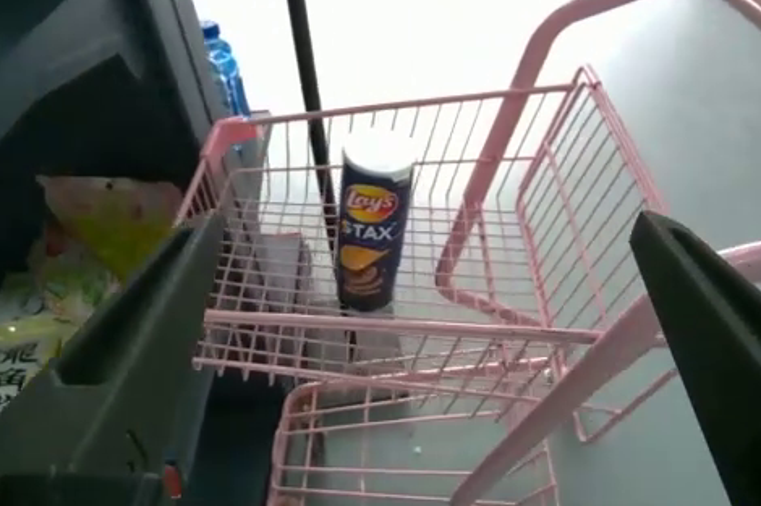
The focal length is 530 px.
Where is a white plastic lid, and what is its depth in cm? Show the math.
Location: (379, 152)
Edge pixels: (343, 146), (414, 160)
Size in the image = √((414 − 343)² + (160 − 146)²) = 72 px
Physical size ≈ 6.5 cm
Distance from the camera = focal length × physical size / size in the image = 530 × 6.5 / 72 = 47.8 cm
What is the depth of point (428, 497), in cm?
97.4
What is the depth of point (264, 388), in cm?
102.6
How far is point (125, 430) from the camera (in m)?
0.08
